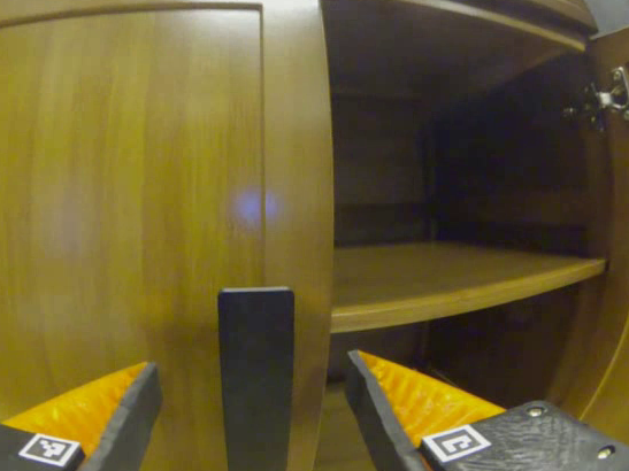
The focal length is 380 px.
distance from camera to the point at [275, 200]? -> 0.149 metres
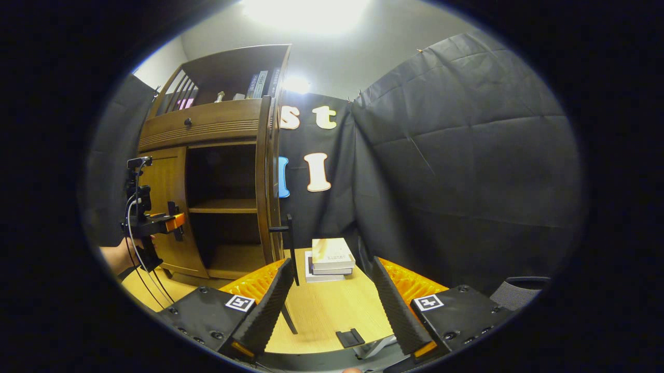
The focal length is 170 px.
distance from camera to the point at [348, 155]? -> 1.264 metres
